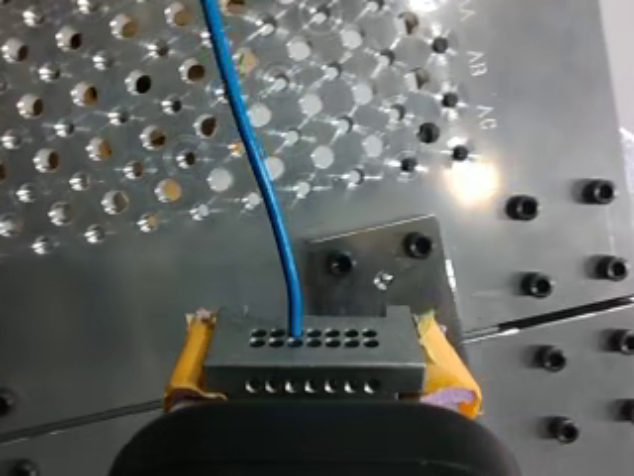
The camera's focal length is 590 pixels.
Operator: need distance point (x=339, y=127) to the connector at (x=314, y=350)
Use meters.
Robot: 0.129 meters
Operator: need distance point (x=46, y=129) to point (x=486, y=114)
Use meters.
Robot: 0.162 meters
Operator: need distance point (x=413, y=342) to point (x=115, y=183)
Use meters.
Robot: 0.147 meters
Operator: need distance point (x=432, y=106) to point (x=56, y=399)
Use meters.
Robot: 0.182 meters
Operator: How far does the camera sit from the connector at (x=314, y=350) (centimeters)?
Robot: 11.1 centimeters
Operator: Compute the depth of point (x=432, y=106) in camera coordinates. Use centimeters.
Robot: 22.5 centimeters
